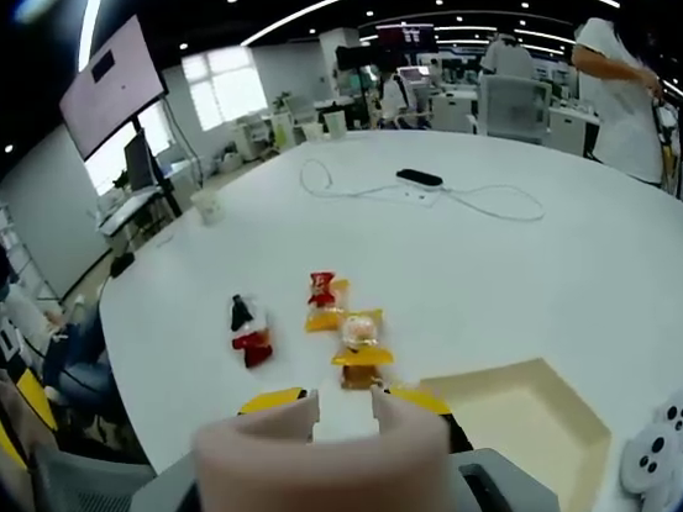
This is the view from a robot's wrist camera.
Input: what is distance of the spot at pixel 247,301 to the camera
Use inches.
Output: Around 12 inches.
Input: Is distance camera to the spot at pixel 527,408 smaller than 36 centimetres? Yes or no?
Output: Yes.
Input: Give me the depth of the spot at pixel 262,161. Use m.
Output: Around 4.14 metres.
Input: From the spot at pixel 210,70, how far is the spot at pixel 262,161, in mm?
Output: Around 2327 millimetres.
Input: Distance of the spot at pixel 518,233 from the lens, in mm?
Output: Around 342 millimetres.
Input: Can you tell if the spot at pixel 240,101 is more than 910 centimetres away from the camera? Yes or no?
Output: No.
